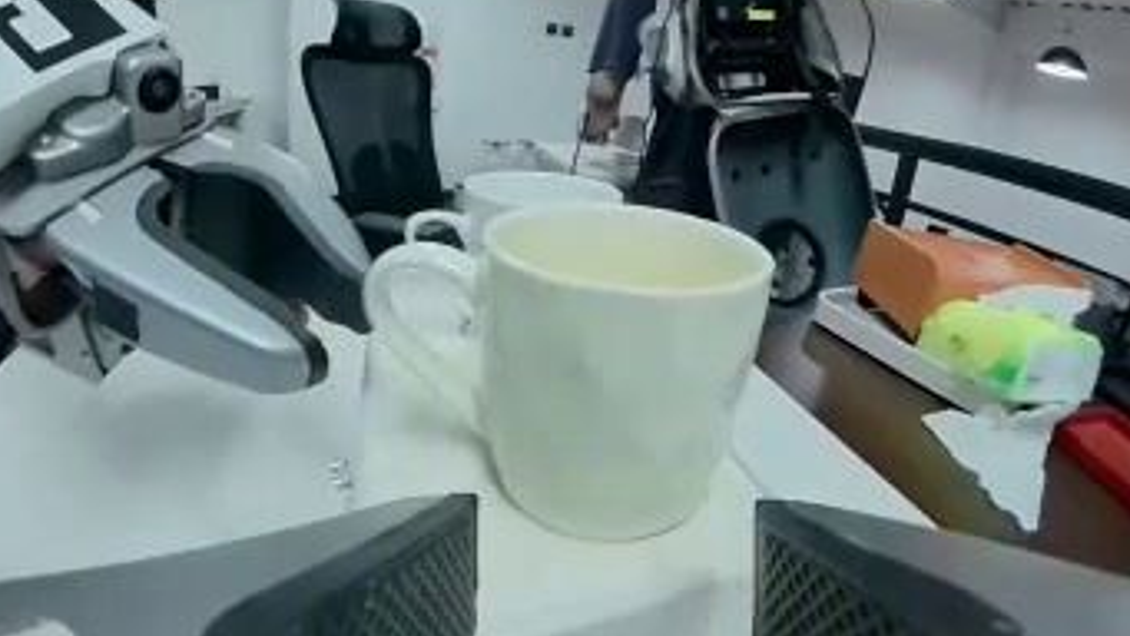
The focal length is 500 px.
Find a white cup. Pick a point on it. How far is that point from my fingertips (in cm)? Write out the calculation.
Where the fingertips would meet: pixel (578, 495), depth ~ 10.7 cm
White cup: pixel (621, 322), depth ~ 11.4 cm
Forward = object depth - fingertip depth = 11.4 - 10.7 = 0.7 cm
Right of the fingertips ~ 1.0 cm
Down from the fingertips ~ -3.9 cm
Distance = sqrt(forward**2 + right**2 + down**2) = sqrt(0.7**2 + 1.0**2 + (-3.9)**2) = 4.1 cm
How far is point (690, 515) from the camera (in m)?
0.15
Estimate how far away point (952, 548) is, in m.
0.06
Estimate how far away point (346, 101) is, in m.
1.22
